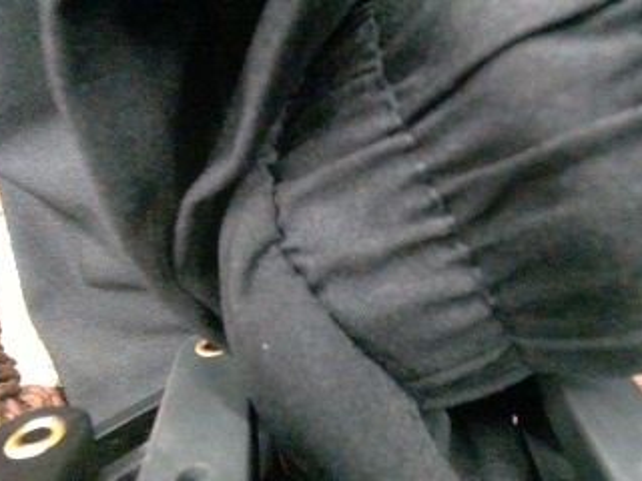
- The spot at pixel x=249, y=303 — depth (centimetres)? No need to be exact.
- 6 centimetres
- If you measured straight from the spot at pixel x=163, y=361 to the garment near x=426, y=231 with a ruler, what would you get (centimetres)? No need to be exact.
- 8 centimetres
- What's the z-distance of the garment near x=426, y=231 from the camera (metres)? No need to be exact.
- 0.06 metres
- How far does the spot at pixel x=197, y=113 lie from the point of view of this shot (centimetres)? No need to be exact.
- 7 centimetres
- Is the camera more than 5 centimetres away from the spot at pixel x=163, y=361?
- yes
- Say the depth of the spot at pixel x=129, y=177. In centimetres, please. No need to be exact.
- 7 centimetres
